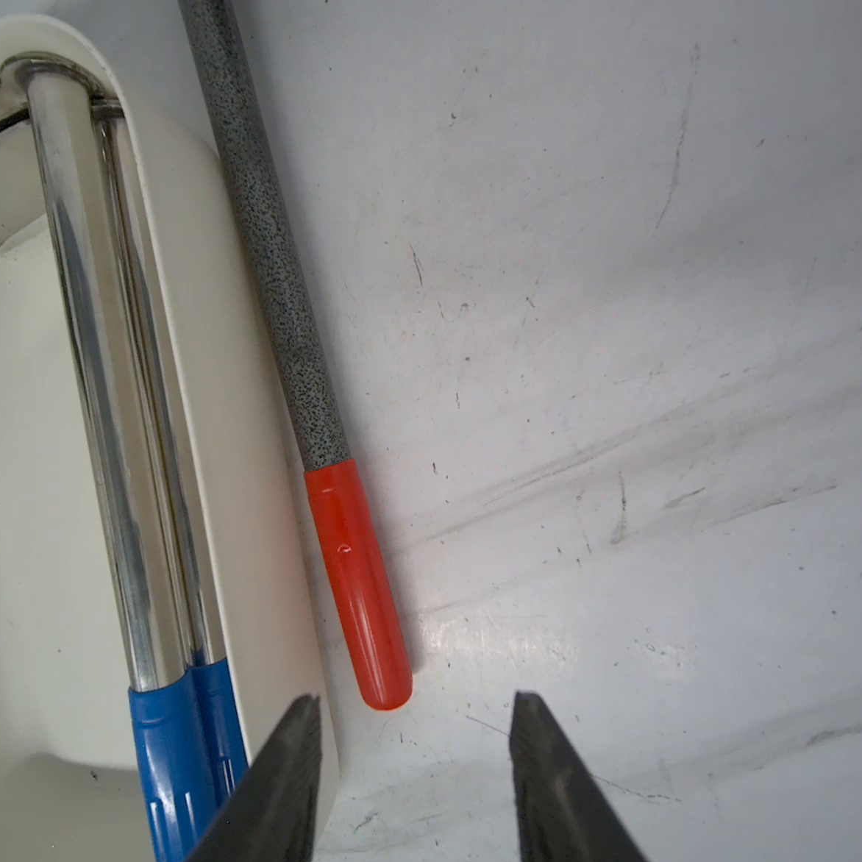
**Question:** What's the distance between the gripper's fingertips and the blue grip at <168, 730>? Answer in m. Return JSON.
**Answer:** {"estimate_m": 0.166}

